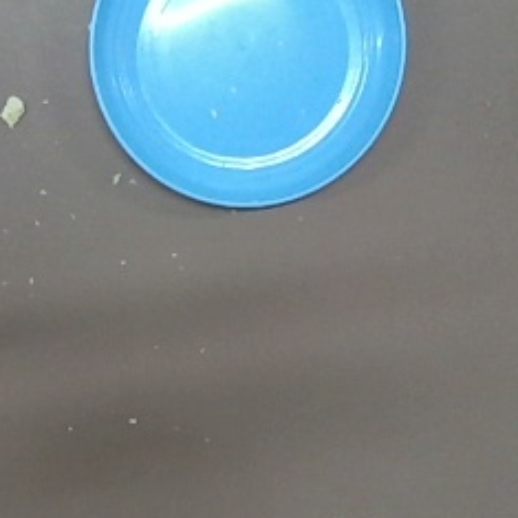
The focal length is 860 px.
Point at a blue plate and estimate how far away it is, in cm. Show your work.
Position in the image: (250, 49)
Opposite edges: (91, 46), (404, 46)
Span in pixels = 404 - 91 = 313 px
Physical span ~ 19.6 cm
Distance = focal length * physical span / span in pixels = 860 * 19.6 / 313 = 53.9 cm
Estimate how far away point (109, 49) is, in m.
0.535
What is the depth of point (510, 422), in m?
0.591
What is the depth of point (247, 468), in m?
0.594
